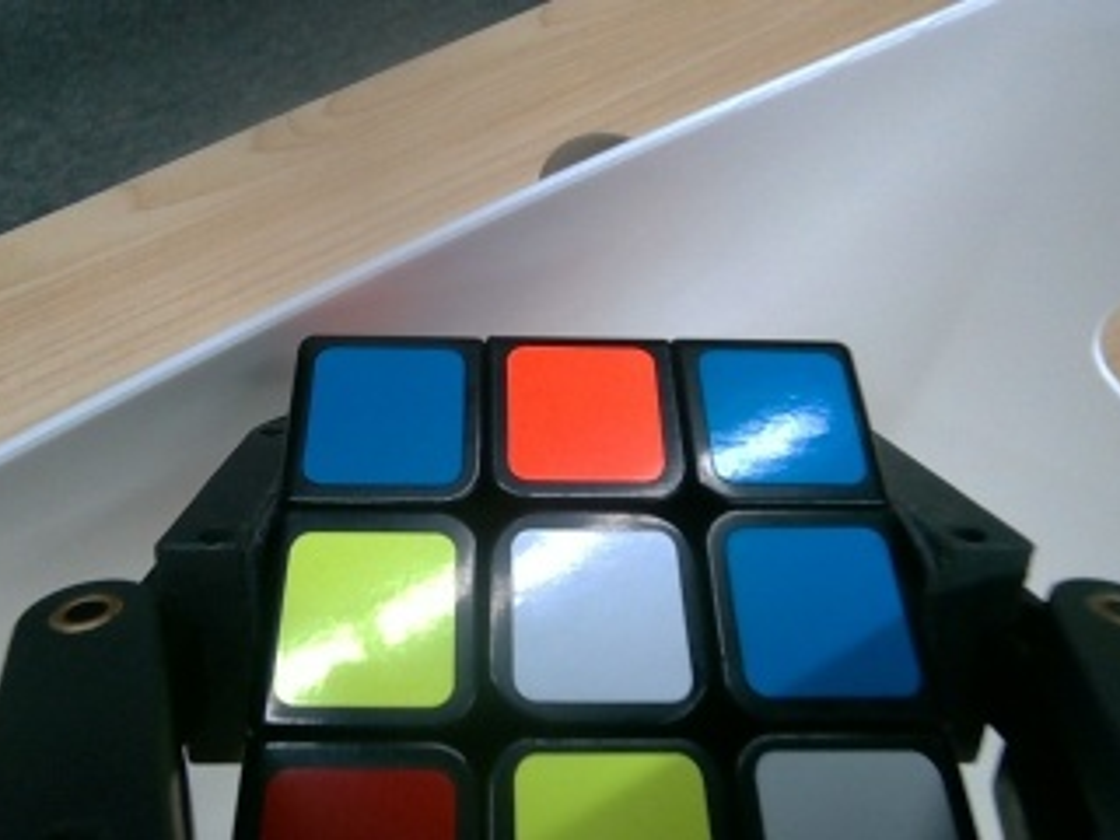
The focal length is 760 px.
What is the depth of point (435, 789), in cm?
6.2
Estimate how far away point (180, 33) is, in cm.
109.1
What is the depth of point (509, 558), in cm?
7.2
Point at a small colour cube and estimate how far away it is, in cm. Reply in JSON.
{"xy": [376, 600], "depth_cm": 7.0}
